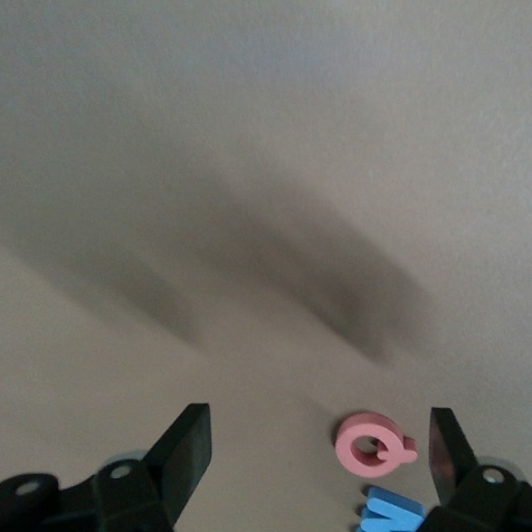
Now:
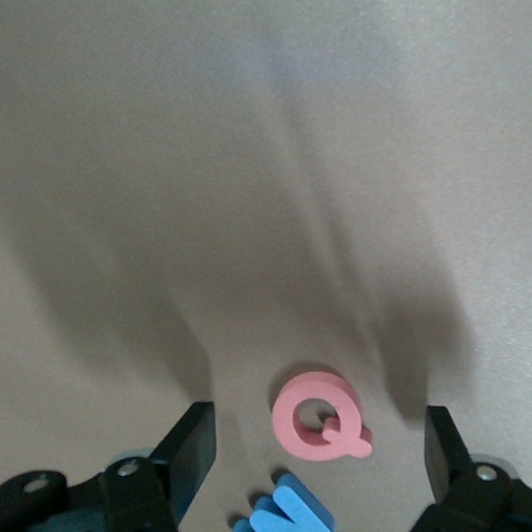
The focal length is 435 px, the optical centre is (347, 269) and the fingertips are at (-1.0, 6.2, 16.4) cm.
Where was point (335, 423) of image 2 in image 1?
[383, 446]
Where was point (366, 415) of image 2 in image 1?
[402, 428]
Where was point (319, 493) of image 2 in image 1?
[402, 491]
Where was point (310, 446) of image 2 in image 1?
[372, 467]
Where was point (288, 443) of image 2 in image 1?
[358, 470]
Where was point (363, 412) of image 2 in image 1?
[400, 428]
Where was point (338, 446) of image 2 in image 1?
[392, 460]
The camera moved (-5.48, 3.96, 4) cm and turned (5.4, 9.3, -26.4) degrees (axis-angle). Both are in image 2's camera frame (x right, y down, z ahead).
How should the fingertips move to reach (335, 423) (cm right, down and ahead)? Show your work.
In image 1: (383, 446)
Lens distortion: small
Corrected for the turn = (383, 446) rotated by (-5.4, -9.3, 26.4) degrees = (217, 479)
Shift in x = 217 - 335 = -118 px
Pixels from centre = 217 - 347 = -130 px
Depth = (focal length * move right - pixels from centre * move ahead) / shift = (435 * (-5.48) - (-130) * 4) / (-118) = (-2383.8 - (-520)) / (-118) = -1863.8 / (-118) = 15.8 cm
Right of the camera = (x - centre x) * depth / focal length = (335 - 347) * 15.8 / 435 = -0.4 cm
Down from the camera = (y - centre y) * depth / focal length = (423 - 269) * 15.8 / 435 = 5.6 cm
From the fingertips = (right, down, depth) - fingertips = (-0.4, 5.6, 15.8) - (-1.0, 6.2, 16.4) = (0.6, -0.6, -0.6) cm
Between the fingers? yes
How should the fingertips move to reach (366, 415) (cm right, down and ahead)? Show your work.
In image 1: (402, 428)
Lens distortion: small
Corrected for the turn = (402, 428) rotated by (-5.4, -9.3, 26.4) degrees = (245, 468)
Shift in x = 245 - 366 = -121 px
Pixels from centre = 245 - 347 = -102 px
Depth = (focal length * move right - pixels from centre * move ahead) / shift = (435 * (-5.48) - (-102) * 4) / (-121) = (-2383.8 - (-408)) / (-121) = -1975.8 / (-121) = 16.3 cm
Right of the camera = (x - centre x) * depth / focal length = (366 - 347) * 16.3 / 435 = 0.7 cm
Down from the camera = (y - centre y) * depth / focal length = (415 - 269) * 16.3 / 435 = 5.5 cm
From the fingertips = (right, down, depth) - fingertips = (0.7, 5.5, 16.3) - (-1.0, 6.2, 16.4) = (1.7, -0.7, -0.1) cm
Between the fingers? yes
